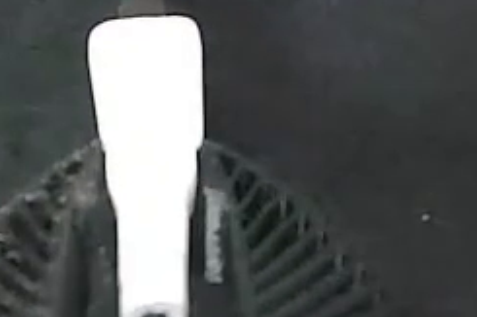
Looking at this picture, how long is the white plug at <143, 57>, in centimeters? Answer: about 4.0 centimeters
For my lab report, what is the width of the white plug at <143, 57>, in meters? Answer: about 0.012 meters
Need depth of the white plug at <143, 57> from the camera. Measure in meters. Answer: about 0.121 meters
